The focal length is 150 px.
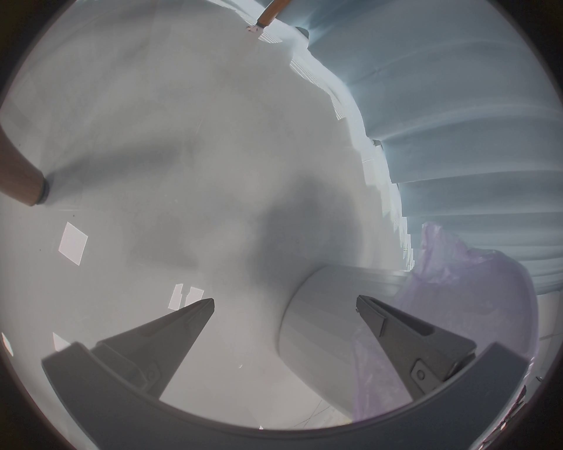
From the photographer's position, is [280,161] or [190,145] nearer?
[190,145]

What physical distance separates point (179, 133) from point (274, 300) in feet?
0.68

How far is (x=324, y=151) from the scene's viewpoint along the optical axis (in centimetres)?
23.9

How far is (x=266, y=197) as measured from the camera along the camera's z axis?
0.17m

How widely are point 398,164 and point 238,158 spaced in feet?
1.49

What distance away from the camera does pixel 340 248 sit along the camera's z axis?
0.26 m

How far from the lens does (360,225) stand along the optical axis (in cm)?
31.4

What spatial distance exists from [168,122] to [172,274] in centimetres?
13.9

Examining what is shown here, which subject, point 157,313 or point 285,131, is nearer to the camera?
point 157,313

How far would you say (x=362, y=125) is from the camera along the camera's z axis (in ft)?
1.03

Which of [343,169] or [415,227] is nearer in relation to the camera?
[343,169]

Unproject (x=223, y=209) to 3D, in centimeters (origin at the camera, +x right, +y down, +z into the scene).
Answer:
(-5.5, -1.5, 13.9)

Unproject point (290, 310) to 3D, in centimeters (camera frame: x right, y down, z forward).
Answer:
(1.1, 10.8, 17.7)

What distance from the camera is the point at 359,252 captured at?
0.31 meters

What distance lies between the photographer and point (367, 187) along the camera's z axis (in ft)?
1.15

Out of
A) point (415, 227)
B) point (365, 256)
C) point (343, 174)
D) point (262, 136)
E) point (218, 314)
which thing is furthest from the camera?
point (415, 227)

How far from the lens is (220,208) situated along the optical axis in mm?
137

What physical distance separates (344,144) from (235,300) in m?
0.35

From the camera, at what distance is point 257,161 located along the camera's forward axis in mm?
161

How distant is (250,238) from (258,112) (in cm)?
15.4

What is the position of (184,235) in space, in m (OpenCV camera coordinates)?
(-0.084, 0.009, 0.116)

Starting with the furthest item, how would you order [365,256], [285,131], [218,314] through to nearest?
[365,256]
[285,131]
[218,314]

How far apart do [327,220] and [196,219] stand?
0.19 meters
